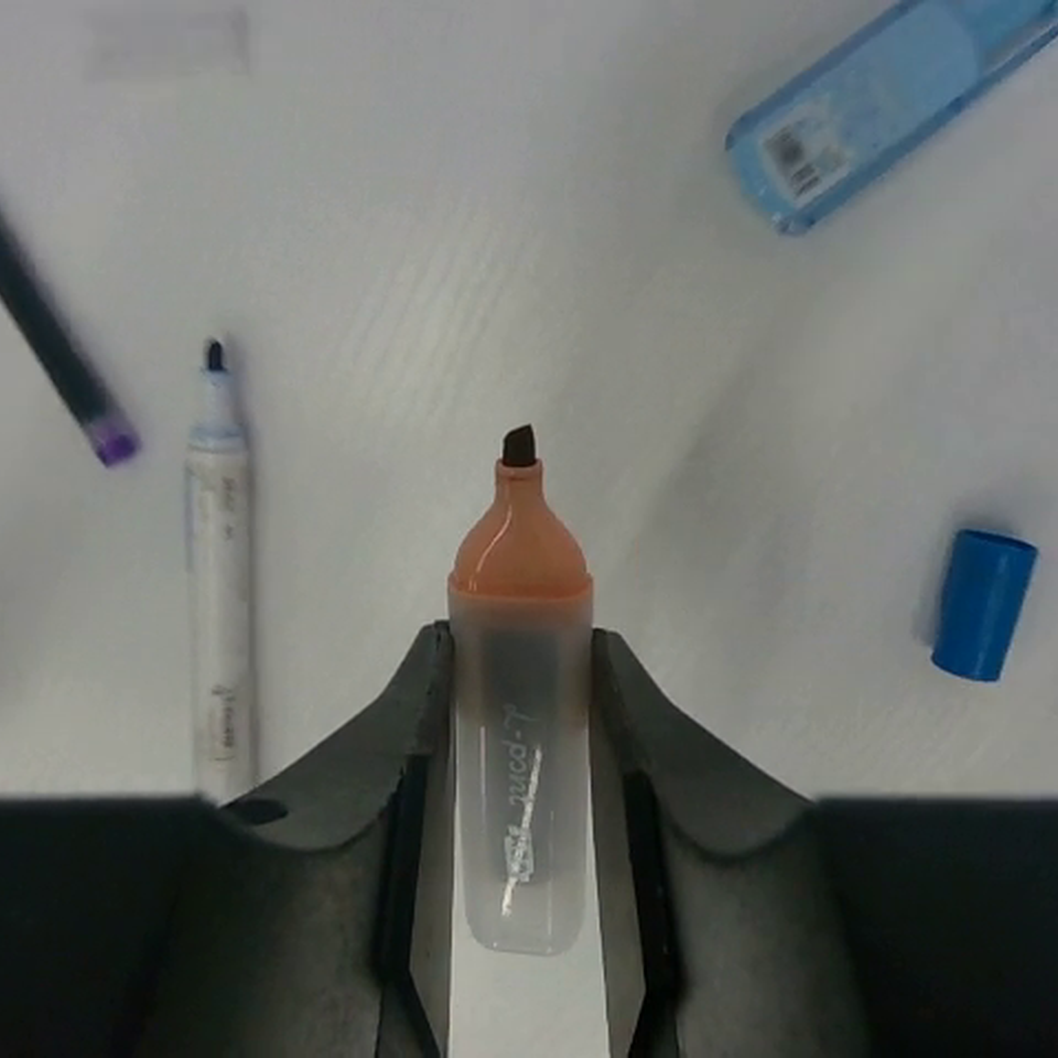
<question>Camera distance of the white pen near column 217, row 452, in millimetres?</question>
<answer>215 millimetres</answer>
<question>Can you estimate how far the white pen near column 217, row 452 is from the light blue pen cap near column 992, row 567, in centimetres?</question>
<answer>18 centimetres</answer>
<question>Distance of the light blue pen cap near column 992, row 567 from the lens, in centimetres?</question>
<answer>18 centimetres</answer>
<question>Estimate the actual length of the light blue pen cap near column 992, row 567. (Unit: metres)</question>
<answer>0.03 metres</answer>
